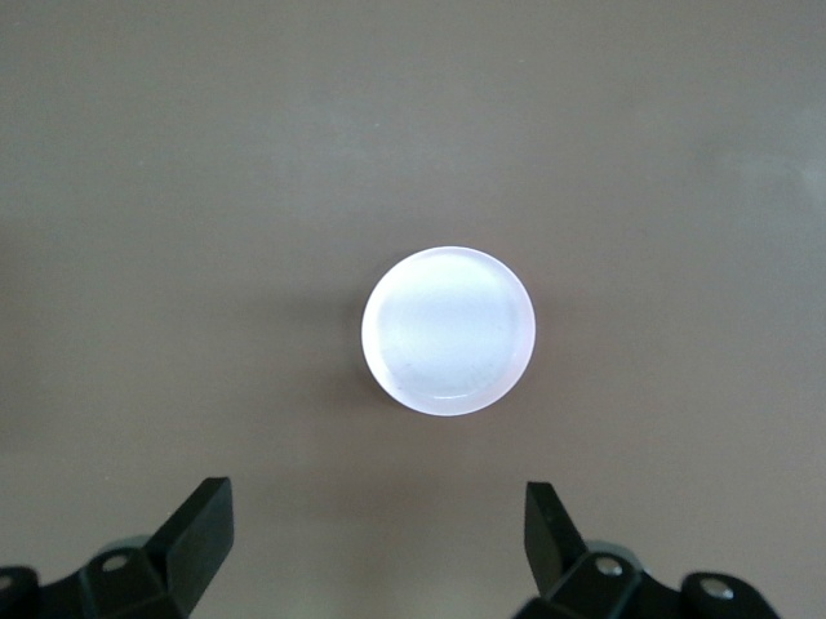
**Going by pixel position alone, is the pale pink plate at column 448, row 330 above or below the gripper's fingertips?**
above

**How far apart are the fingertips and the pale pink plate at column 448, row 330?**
0.390m

